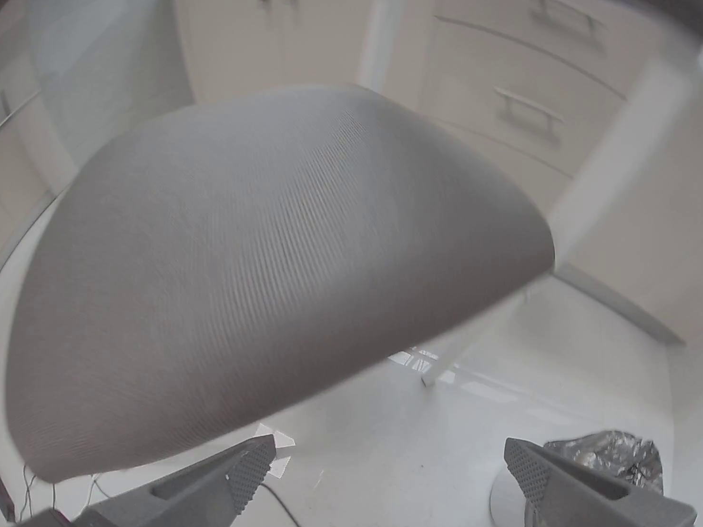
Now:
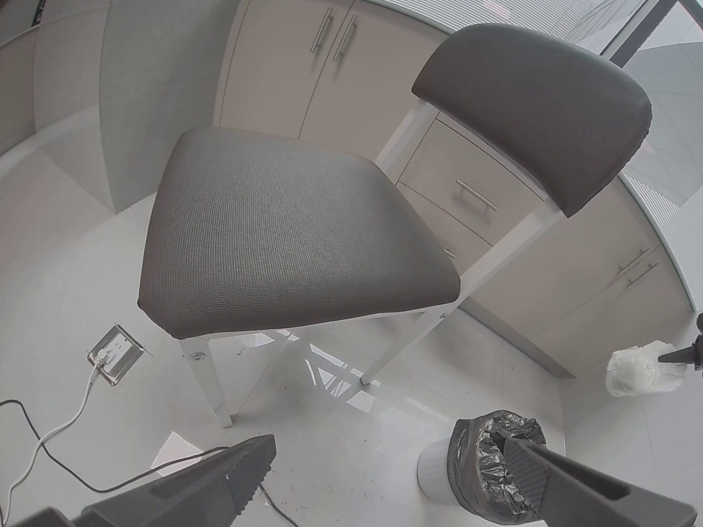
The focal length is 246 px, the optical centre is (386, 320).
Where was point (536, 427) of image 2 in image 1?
[652, 452]
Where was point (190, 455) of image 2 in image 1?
hidden
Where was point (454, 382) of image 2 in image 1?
[540, 371]
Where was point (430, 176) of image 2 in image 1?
[459, 96]
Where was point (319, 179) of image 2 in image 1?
[222, 129]
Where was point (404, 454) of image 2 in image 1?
[473, 478]
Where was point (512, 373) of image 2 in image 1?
[612, 346]
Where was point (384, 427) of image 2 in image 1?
[446, 446]
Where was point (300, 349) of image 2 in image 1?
hidden
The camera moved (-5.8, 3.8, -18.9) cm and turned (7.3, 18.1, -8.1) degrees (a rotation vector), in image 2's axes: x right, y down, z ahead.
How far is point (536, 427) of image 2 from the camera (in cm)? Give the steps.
Match in image 1: (652, 452)
Lens distortion: too large to triangulate
Depth ≈ 50.7 cm
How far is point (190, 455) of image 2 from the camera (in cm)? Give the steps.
Match in image 1: hidden, so can't triangulate
Depth ≈ 38.9 cm
